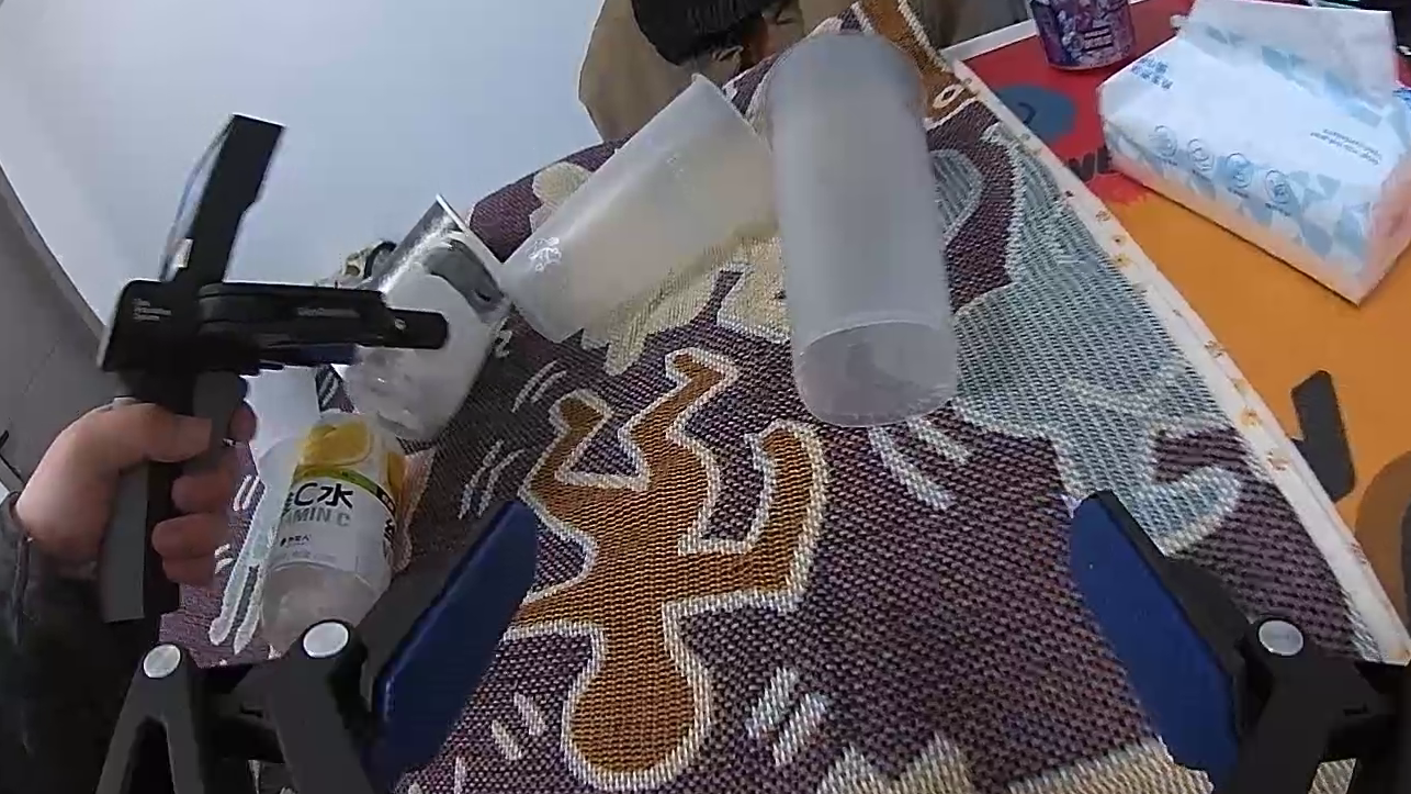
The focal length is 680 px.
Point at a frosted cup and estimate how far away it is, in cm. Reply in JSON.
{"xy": [862, 248], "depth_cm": 23.0}
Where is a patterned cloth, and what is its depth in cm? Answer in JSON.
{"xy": [801, 708], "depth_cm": 16.7}
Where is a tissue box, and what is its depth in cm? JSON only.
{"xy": [1271, 119], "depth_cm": 19.7}
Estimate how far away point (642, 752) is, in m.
0.17
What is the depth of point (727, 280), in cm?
34.9
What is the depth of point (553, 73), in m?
1.61
